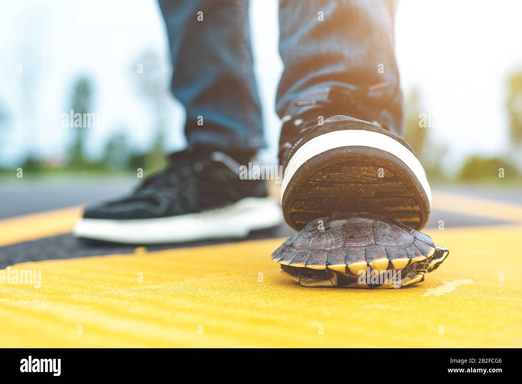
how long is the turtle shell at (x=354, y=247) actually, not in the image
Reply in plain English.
It's about 13.2 cm long.
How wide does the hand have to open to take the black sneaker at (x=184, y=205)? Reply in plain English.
Somewhere near 11.2 cm.
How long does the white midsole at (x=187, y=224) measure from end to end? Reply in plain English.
I'd say 26.8 cm.
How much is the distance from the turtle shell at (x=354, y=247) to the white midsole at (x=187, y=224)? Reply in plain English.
Straight line: 35.6 cm.
